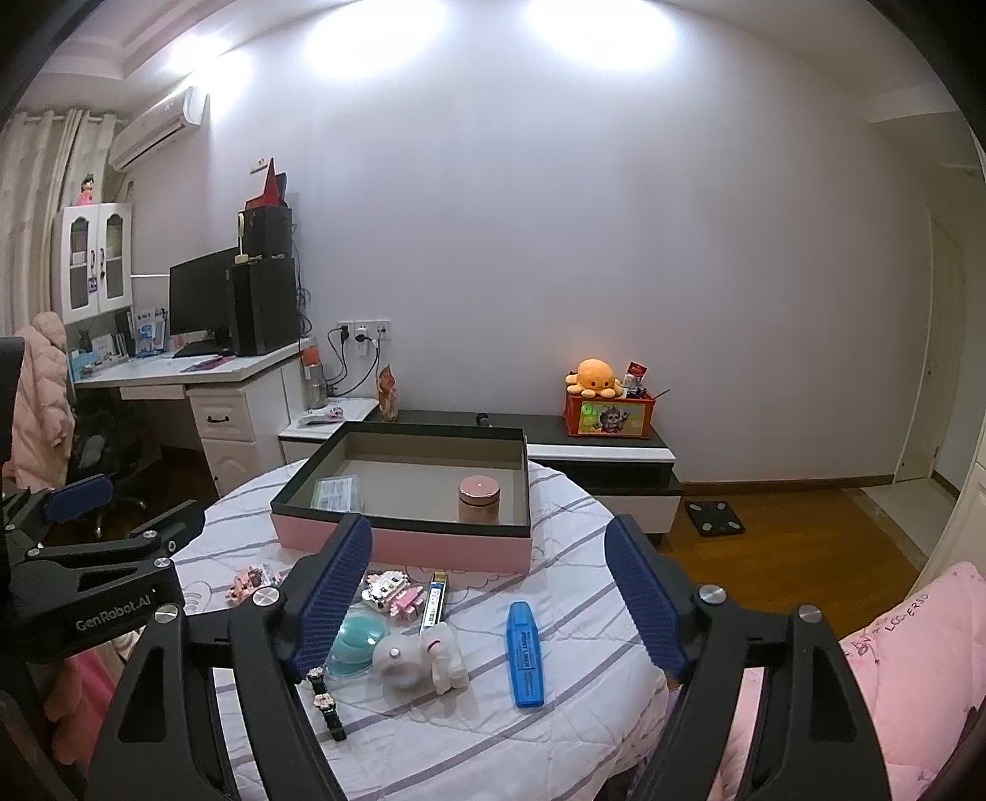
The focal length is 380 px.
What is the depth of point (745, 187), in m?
1.130
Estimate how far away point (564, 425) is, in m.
1.481
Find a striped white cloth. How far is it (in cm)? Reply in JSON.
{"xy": [463, 744], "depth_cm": 18.9}
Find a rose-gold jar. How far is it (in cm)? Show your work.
Pixel: (477, 490)
Edge pixels: (459, 500), (498, 500)
Apparent span = 498 − 459 = 39 px
True span ≈ 4.2 cm
Depth = focal length × true span ÷ apparent span = 380 × 4.2 ÷ 39 = 40.9 cm
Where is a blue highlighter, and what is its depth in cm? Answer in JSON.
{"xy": [522, 630], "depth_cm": 27.7}
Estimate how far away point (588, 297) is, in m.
1.405
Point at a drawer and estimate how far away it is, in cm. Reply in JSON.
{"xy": [220, 415], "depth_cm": 110.4}
